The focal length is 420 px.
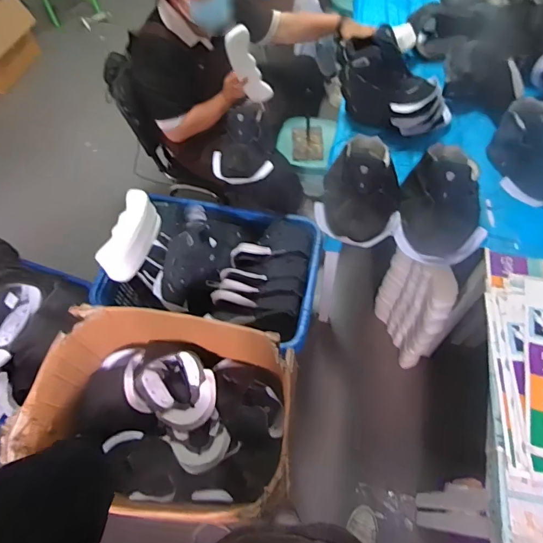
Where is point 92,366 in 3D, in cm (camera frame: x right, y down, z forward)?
(-60.3, 31.9, 140.1)

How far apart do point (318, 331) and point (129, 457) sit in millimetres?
918

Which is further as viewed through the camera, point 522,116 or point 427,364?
point 427,364

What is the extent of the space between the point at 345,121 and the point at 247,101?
356 mm

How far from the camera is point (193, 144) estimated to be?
1.574m

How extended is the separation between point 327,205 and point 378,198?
0.487ft

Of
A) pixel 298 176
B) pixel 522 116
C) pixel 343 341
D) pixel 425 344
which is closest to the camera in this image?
pixel 522 116

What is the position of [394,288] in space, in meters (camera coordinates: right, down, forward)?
(0.465, 0.062, 1.588)

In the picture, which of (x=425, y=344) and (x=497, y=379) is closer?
(x=497, y=379)

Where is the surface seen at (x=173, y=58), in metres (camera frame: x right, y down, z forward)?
(-0.342, -0.742, 1.419)

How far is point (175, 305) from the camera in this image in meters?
1.349

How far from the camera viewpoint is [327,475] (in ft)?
4.957

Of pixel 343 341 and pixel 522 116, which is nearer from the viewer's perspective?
pixel 522 116

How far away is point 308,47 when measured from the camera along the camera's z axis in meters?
2.165

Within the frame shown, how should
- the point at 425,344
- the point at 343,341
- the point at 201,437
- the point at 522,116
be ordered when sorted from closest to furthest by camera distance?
the point at 522,116 → the point at 201,437 → the point at 425,344 → the point at 343,341

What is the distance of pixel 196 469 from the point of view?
134.7cm

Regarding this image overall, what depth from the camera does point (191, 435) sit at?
136.9 centimetres

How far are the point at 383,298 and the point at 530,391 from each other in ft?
2.653

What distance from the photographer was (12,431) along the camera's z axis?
44.01 inches

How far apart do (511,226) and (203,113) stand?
1.046m

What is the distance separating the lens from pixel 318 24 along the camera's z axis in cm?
150.9

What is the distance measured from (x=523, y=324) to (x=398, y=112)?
2.142ft

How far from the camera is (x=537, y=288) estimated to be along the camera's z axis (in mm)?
1004
